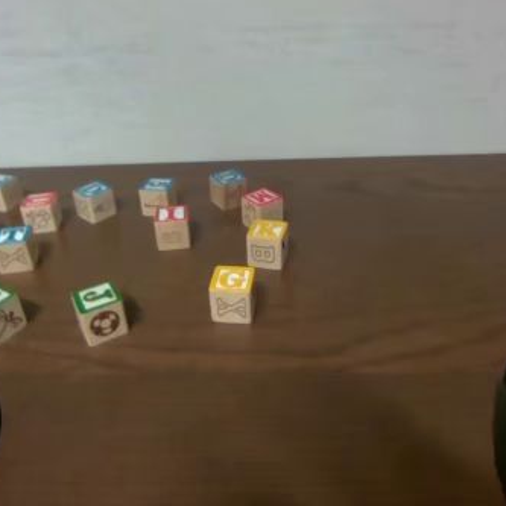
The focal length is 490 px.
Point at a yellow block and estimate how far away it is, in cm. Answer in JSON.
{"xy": [233, 278], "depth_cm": 35.8}
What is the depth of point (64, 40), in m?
0.563
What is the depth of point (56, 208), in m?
0.494
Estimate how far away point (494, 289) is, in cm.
38.4
